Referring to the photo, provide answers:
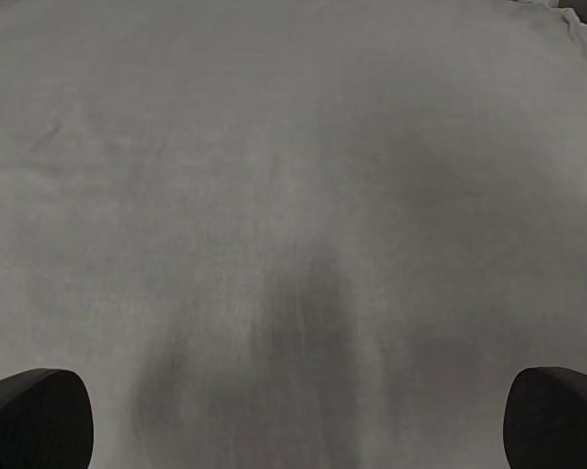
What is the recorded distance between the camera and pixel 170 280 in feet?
0.71

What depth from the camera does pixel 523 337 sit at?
7.82 inches

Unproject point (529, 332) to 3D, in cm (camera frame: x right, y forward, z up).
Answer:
(14.5, 20.1, -6.5)

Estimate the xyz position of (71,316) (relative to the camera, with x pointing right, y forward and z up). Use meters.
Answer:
(-0.128, 0.193, -0.051)

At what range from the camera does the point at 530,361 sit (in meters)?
0.19

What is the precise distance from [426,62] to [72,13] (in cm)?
68.2

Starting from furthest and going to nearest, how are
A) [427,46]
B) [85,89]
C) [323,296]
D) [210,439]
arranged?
[427,46] → [85,89] → [323,296] → [210,439]

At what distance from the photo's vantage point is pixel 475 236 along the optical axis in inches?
9.82

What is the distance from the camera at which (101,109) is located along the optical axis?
0.33 meters

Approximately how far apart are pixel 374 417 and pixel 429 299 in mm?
80

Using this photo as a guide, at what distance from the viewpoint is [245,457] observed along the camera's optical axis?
0.16m

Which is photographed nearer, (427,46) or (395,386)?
(395,386)

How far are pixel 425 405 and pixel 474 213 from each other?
15.2 centimetres

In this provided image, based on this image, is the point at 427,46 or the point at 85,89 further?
the point at 427,46

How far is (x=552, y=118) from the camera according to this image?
0.36 meters

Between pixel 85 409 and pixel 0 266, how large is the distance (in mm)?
190

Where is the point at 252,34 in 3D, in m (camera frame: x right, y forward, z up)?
(-0.058, 0.472, 0.277)

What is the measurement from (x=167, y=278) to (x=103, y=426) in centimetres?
9.4

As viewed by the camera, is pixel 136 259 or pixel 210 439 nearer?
pixel 210 439

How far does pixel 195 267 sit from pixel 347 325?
96 mm

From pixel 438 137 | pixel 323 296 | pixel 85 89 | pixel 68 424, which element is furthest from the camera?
pixel 85 89

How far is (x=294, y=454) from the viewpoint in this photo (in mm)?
159

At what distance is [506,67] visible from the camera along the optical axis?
448 mm
